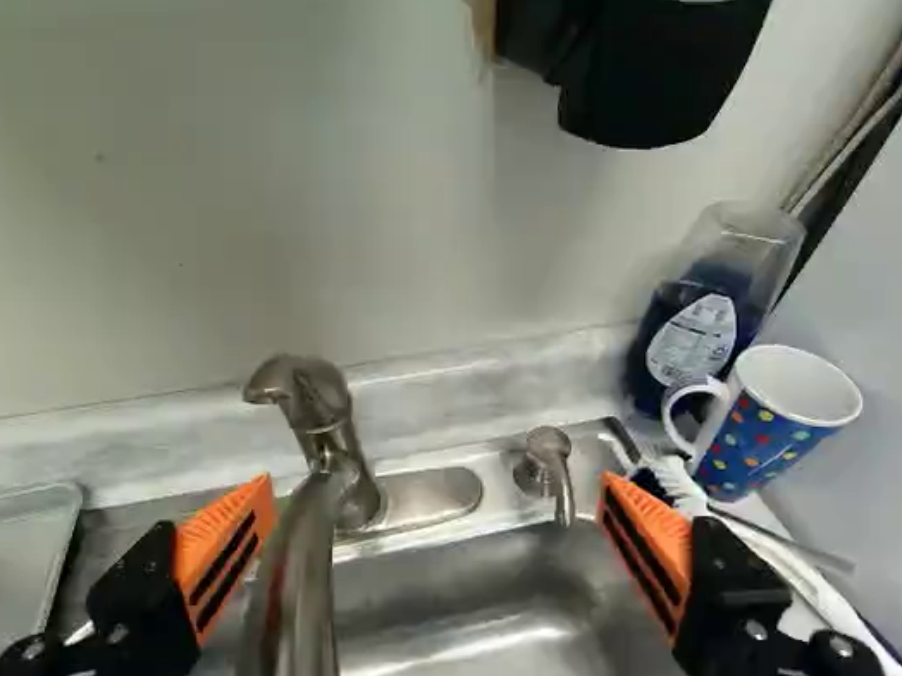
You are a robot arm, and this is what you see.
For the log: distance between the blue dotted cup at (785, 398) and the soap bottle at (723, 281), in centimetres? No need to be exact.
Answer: 10 cm
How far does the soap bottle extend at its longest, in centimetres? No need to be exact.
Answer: 21 cm
